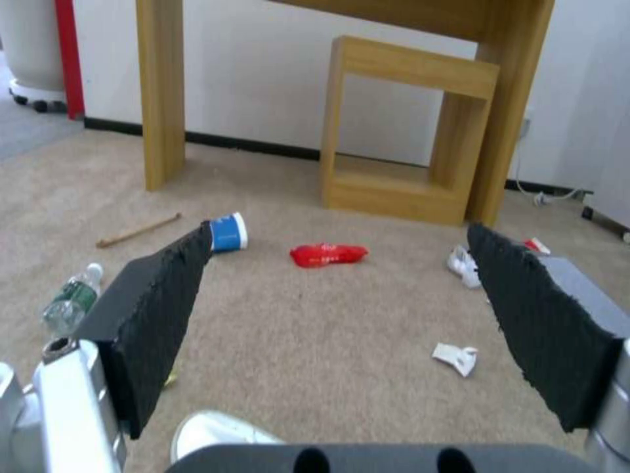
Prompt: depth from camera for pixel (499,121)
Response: Looks like 121.5 centimeters.

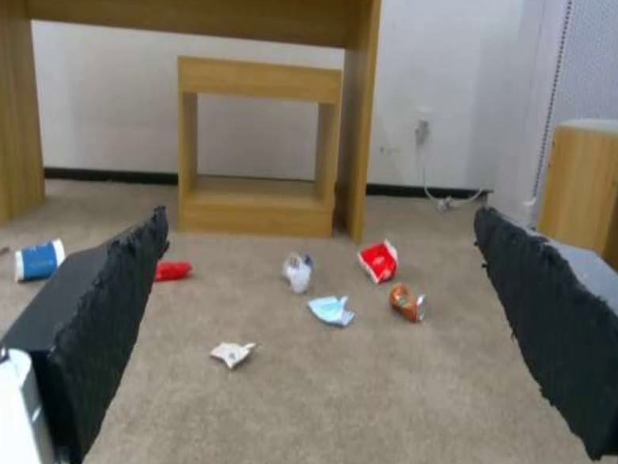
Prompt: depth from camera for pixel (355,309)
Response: Looks like 102.5 centimeters.

